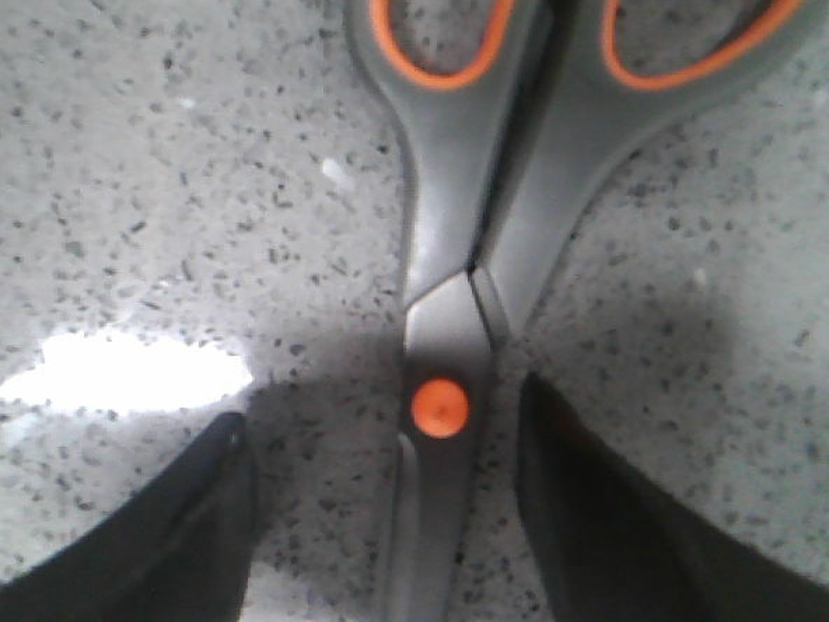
**Looking at this frame, should the TCP go left to align with the scissors seen at (490, 216)?**
No

**What's the remaining forward stroke to the scissors seen at (490, 216) in cm? Round it.**
2cm

**camera image wise should i go up or down to be aiming at the scissors seen at (490, 216)**
Up

